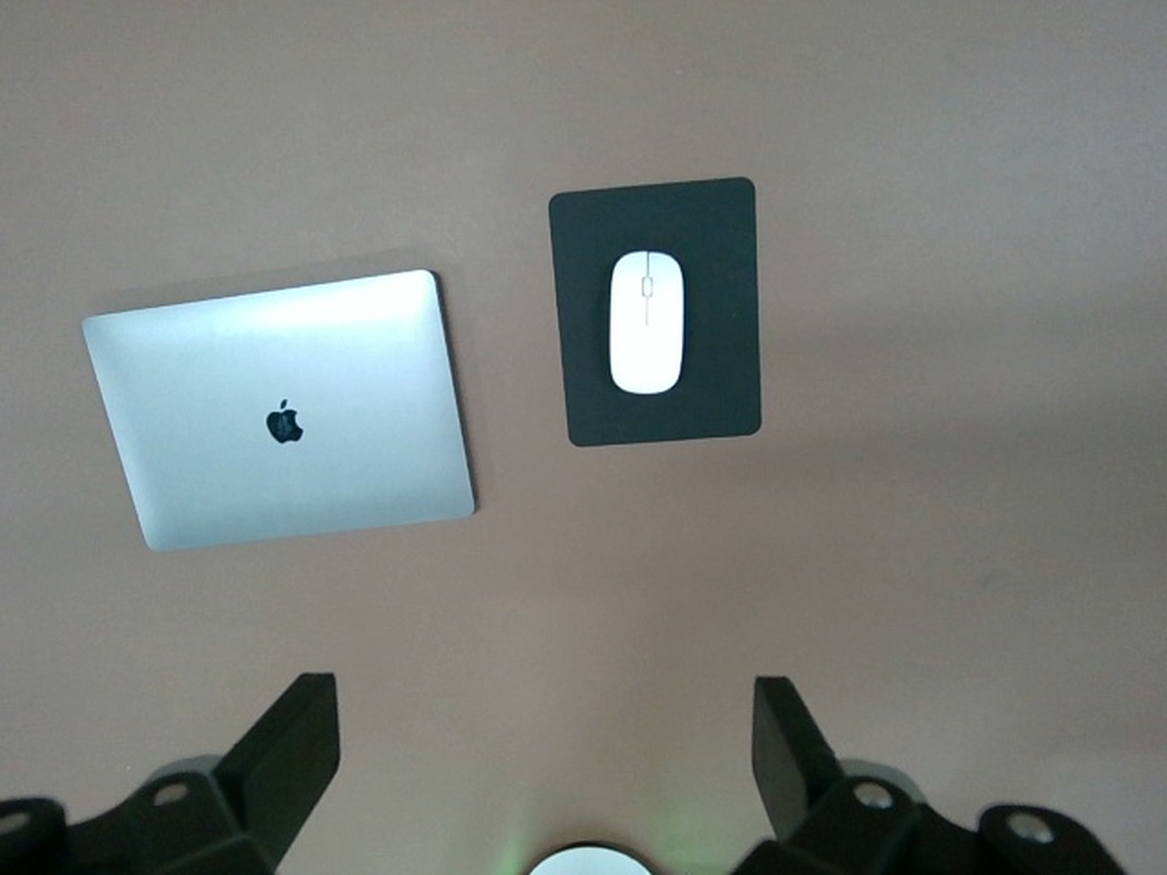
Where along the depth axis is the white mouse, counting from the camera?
I'd say 55.8 cm.

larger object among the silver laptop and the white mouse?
The bigger one is the silver laptop.

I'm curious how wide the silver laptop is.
It measures about 21.0 cm.

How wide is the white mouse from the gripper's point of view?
I'd estimate 5.7 cm.

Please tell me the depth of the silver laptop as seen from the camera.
It's roughly 60.1 cm from the lens.

